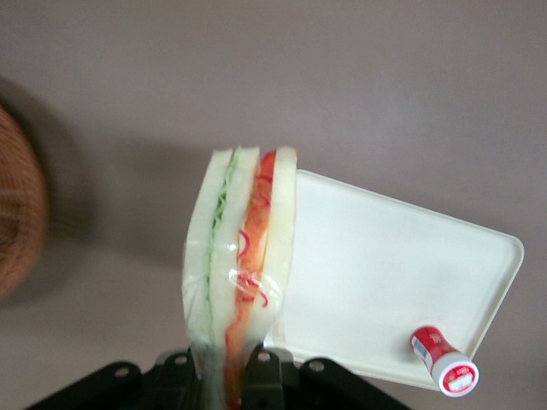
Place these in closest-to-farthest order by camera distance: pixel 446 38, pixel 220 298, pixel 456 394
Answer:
1. pixel 220 298
2. pixel 446 38
3. pixel 456 394

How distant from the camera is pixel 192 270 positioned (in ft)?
0.427

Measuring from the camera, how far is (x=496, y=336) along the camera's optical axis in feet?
1.669

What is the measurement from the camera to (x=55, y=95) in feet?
1.231

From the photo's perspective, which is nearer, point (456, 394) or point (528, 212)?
point (456, 394)

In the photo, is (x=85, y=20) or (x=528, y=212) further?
(x=528, y=212)

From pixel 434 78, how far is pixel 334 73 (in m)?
0.126

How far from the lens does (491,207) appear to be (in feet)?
1.493

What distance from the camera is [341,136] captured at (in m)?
0.415

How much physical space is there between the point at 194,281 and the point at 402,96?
0.377 meters

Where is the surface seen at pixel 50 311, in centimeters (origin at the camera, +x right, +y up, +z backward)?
(-29.9, -13.6, -43.8)

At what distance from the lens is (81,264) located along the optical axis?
426mm

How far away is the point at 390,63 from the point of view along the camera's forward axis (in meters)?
0.398

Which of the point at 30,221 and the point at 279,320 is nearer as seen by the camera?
the point at 30,221

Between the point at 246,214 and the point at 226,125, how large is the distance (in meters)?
0.287

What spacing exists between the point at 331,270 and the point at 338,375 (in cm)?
35.9

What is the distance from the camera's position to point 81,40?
1.196ft

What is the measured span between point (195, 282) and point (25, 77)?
388 millimetres

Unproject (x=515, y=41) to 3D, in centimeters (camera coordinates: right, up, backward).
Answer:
(29.3, 20.5, -40.4)

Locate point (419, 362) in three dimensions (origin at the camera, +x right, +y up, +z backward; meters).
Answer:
(0.221, -0.237, -0.508)

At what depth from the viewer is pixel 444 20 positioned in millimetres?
392

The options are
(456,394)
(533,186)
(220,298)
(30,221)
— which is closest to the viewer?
(220,298)

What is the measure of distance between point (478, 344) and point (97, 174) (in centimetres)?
59.6
